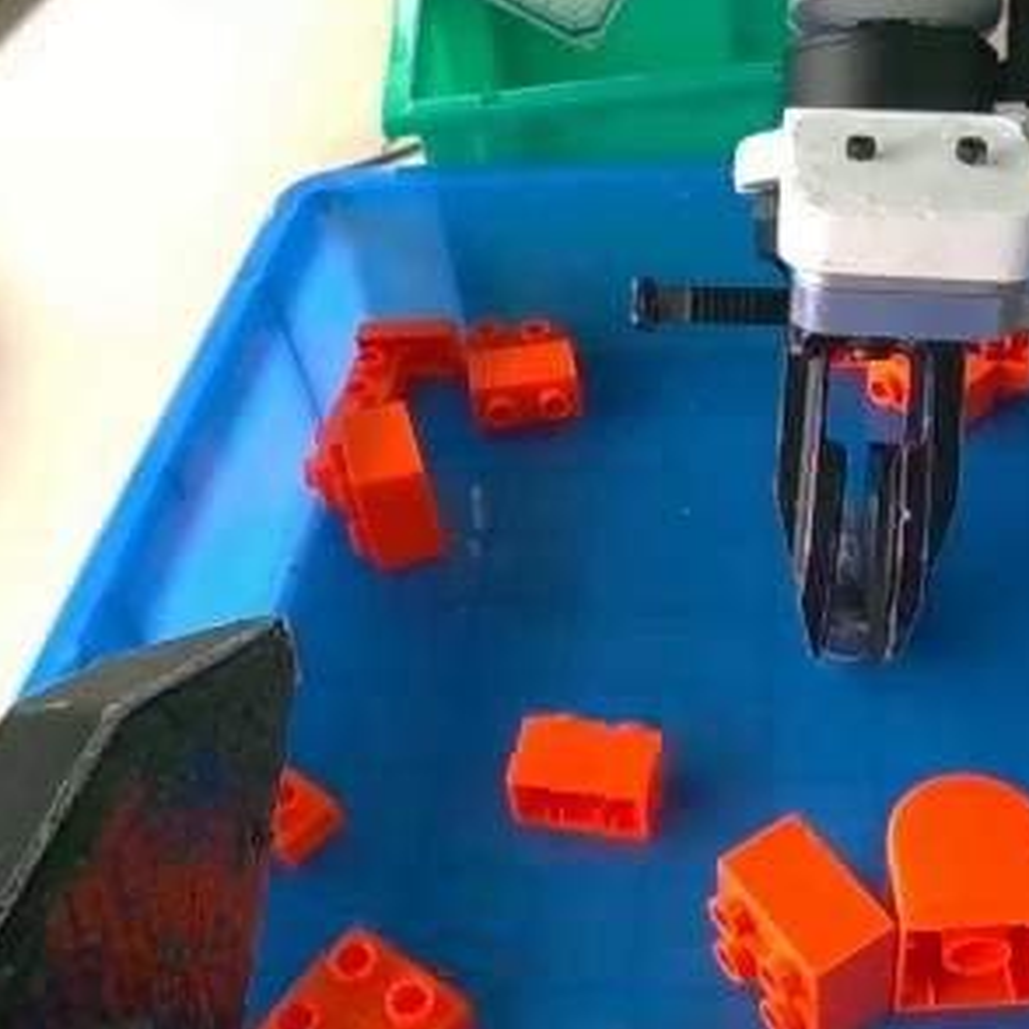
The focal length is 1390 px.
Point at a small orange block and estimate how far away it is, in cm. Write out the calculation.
Pixel: (806, 932)
Opposite edges: (734, 853), (869, 1022)
Span in the image = sqrt((869 - 734)^2 + (1022 - 853)^2) = 216 px
Real span ≈ 3.9 cm
Depth = focal length * real span / span in the image = 1390 * 3.9 / 216 = 25.1 cm
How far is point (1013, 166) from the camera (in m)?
0.25
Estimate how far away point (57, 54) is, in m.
0.60
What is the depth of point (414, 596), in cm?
33.9
